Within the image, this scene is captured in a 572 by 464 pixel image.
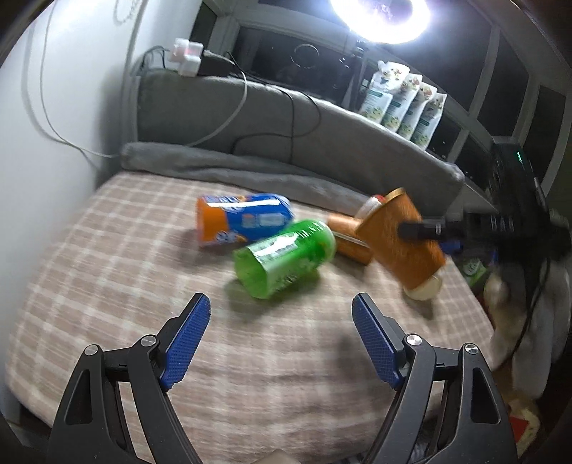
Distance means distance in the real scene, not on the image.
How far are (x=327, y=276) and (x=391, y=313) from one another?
113 millimetres

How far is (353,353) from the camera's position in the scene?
0.217 m

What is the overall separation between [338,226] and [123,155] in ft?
1.381

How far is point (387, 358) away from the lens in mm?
69

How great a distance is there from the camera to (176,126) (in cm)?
37.4

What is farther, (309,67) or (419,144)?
(309,67)

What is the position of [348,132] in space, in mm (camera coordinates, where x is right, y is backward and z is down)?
(135, -398, -213)

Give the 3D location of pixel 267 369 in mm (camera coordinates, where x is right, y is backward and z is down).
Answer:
(-13, -182, 125)

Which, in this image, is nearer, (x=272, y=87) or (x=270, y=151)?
(x=272, y=87)

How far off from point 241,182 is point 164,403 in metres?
0.396

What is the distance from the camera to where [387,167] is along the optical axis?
1.458 ft

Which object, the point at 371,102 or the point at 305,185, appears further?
the point at 371,102

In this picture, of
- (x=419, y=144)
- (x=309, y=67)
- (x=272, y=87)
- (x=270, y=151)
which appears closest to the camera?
(x=272, y=87)

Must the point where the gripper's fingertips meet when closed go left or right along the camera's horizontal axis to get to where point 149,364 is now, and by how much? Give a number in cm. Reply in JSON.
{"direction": "left", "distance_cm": 4.6}

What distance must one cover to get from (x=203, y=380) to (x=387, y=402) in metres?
0.196

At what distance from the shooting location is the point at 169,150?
35.8 cm

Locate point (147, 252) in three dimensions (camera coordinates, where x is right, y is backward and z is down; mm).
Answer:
(-167, -239, 19)

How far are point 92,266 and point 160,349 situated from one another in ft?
0.723

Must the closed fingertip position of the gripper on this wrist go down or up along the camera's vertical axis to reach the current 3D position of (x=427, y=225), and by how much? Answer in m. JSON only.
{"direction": "up", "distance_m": 0.045}

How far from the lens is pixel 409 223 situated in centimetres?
17.1

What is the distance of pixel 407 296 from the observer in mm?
317

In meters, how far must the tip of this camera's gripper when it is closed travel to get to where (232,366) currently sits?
0.105

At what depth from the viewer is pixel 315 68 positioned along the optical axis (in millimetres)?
913

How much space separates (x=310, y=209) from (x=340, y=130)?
0.574ft

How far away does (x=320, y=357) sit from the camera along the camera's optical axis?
20.5 centimetres

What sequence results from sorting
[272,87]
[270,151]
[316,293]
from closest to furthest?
[316,293] < [272,87] < [270,151]

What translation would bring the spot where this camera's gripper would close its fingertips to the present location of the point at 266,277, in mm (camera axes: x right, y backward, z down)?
(-14, -81, 4)
